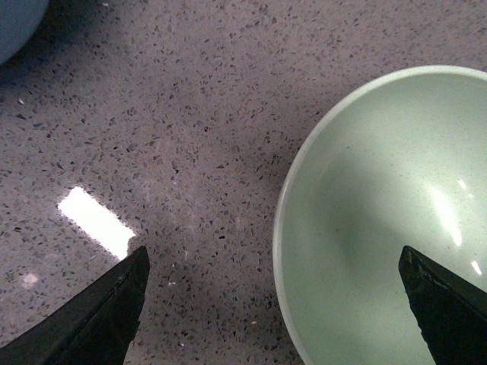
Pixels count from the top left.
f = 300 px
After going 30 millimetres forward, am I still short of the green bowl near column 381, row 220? Yes.
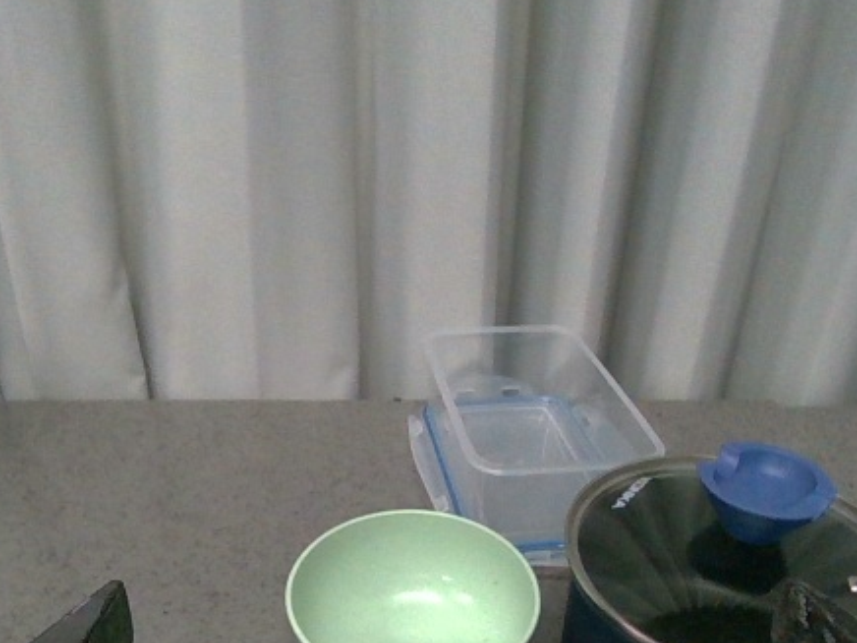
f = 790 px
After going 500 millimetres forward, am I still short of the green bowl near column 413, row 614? No.
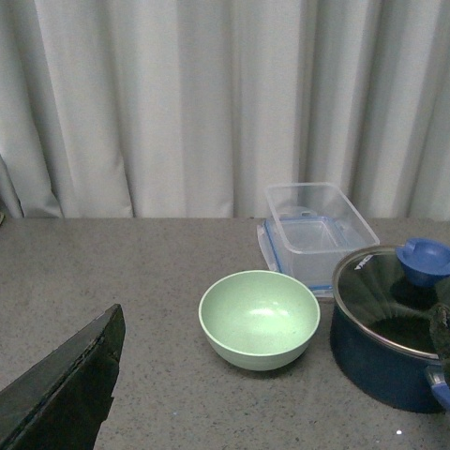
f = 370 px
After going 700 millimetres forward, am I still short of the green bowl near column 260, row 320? No.
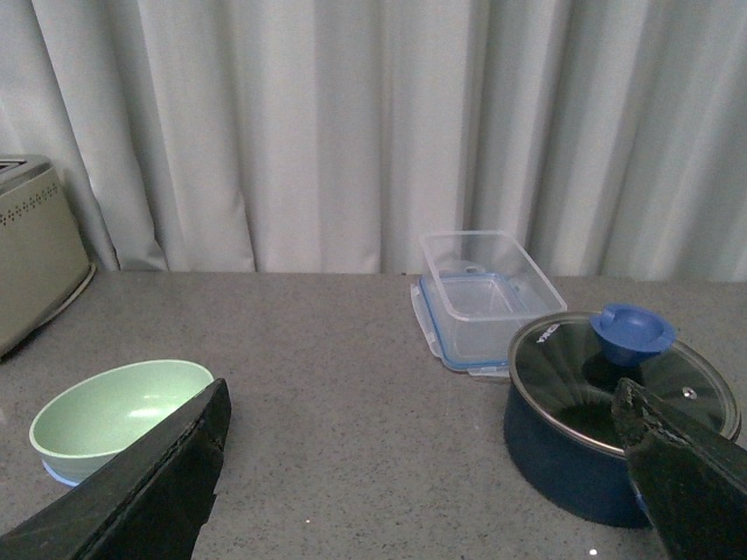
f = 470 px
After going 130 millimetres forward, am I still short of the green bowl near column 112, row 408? Yes.
